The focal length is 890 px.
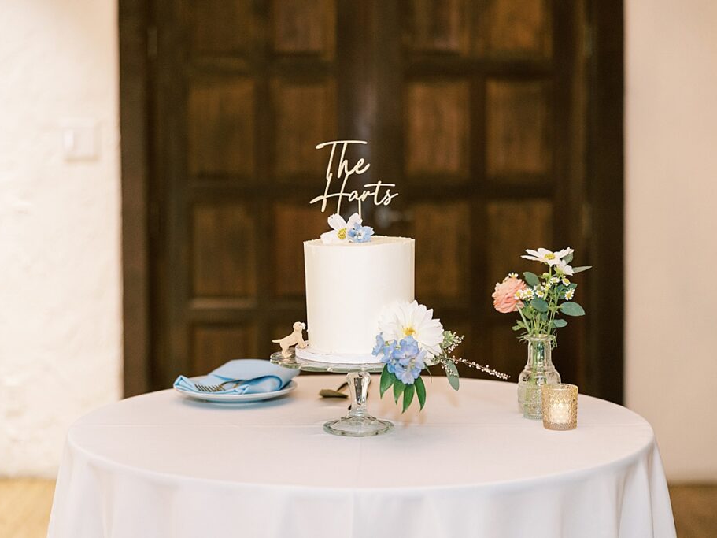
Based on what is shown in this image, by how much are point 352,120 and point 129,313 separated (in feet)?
3.69

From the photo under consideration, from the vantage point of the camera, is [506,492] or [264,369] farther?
[264,369]

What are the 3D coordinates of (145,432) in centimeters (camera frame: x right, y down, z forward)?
(-38, 29, 158)

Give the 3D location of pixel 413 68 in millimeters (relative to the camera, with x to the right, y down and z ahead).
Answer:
(211, -769, 3400)

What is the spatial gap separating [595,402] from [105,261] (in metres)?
2.14

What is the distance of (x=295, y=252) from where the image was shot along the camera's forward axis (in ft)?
11.3

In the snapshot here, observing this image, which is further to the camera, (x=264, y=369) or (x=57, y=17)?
(x=57, y=17)

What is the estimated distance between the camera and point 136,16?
332 cm

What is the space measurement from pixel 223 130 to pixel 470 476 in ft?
7.86

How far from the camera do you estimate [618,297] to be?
3.32 meters

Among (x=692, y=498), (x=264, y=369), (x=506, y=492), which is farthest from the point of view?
(x=692, y=498)

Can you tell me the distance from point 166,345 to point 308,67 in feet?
3.96

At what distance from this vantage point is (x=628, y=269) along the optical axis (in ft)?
11.0

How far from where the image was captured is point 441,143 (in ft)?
11.2

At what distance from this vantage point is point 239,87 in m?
3.42

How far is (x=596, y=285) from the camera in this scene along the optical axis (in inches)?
131

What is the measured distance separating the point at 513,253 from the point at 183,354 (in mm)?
1335

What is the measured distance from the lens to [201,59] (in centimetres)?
341

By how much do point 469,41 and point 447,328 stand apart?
1102mm

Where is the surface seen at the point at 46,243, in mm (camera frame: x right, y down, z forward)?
(-1187, -96, 3373)

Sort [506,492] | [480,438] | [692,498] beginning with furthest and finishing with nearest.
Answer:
[692,498], [480,438], [506,492]

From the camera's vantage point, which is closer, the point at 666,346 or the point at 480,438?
the point at 480,438

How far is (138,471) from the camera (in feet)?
4.40
